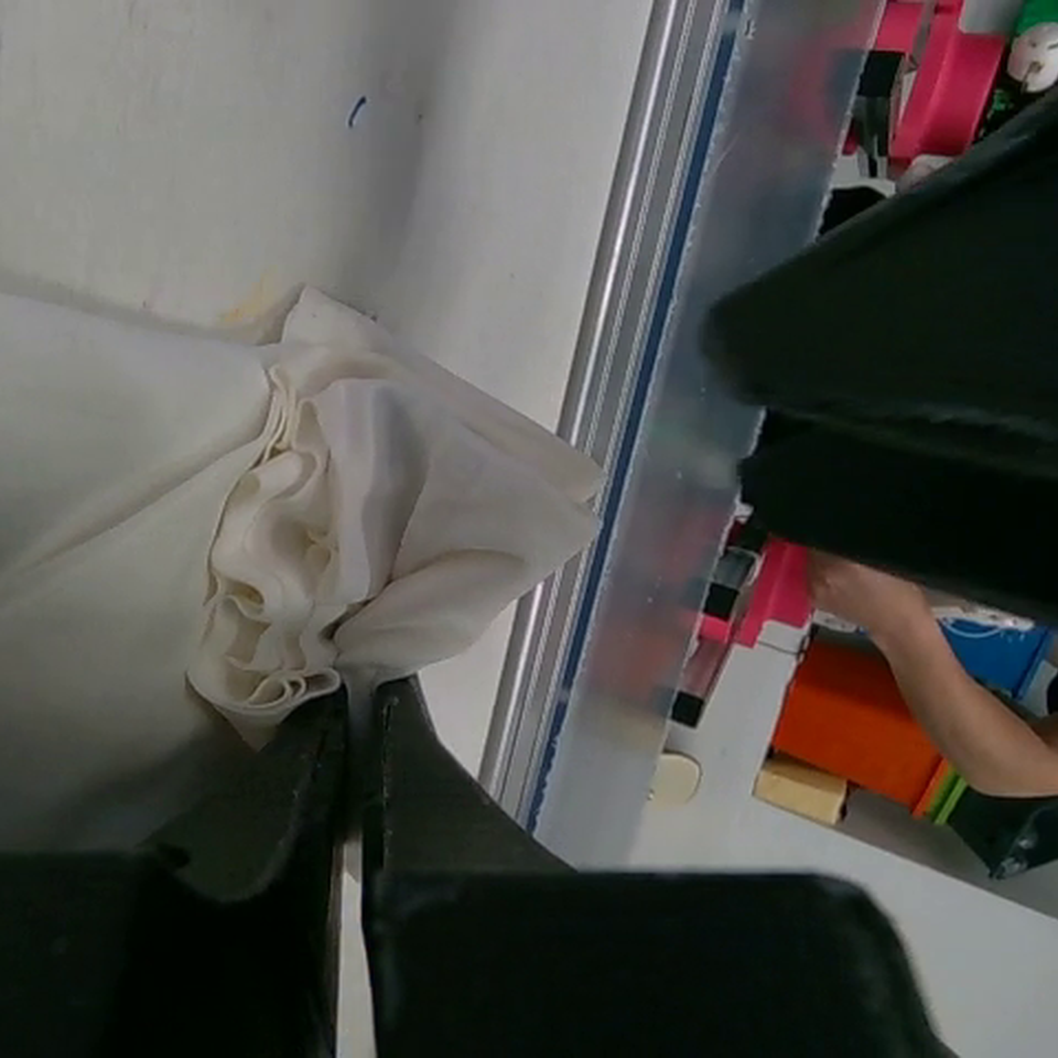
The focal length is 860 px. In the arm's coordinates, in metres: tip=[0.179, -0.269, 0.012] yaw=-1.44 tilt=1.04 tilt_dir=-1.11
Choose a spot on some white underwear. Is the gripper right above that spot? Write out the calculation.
White underwear: at (360, 497)
Going straight down, the gripper lands at: (329, 661)
Gap right in the image ≈ -0.006 m (measured parallel to the ground, though from here the point appears right of the landing spot)
Gap up in the image ≈ 0.039 m
Image right, in the arm's axes = (cos(yaw), sin(yaw)) = (cos(-1.44), sin(-1.44)) = (0.130, -0.991)
Image up, in the arm's axes = (-sin(yaw), cos(yaw)) = (0.991, 0.130)
Move = gap right * image right + gap up * image up = -0.006 * (0.130, -0.991) + 0.039 * (0.991, 0.130) = (0.038, 0.011) m
Goal = tip + move = (0.179, -0.269) + (0.038, 0.011) = (0.217, -0.258) m
Length of the move = sqrt(0.038^2 + 0.011^2) = 0.040 m
Lined up (within 0.02 m)? 0.040 >= 0.02, so no
